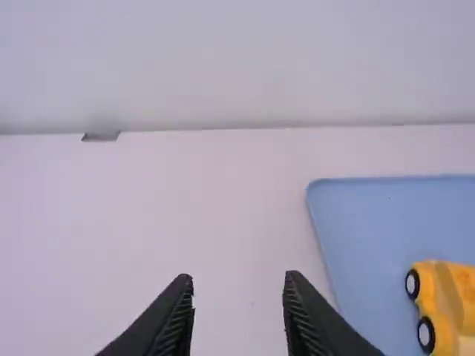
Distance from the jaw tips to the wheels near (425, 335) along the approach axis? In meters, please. 0.098 m
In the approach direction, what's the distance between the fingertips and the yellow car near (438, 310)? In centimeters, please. 10.5 cm
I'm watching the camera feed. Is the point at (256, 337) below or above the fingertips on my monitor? below
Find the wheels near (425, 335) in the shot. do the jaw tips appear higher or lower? higher
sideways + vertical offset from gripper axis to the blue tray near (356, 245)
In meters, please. right 0.139 m / down 0.147 m
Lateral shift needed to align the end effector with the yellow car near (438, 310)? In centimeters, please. right 17.1 cm
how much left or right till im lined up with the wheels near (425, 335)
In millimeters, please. right 162 mm
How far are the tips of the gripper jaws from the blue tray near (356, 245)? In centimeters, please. 29.1 cm
